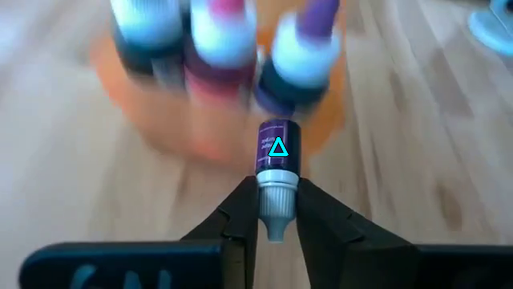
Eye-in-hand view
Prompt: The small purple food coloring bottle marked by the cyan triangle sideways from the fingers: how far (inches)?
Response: Left: 0.1 inches

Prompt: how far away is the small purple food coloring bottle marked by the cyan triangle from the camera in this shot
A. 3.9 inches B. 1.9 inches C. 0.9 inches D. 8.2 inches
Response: A. 3.9 inches

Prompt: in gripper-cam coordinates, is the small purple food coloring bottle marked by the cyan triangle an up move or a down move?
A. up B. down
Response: A. up

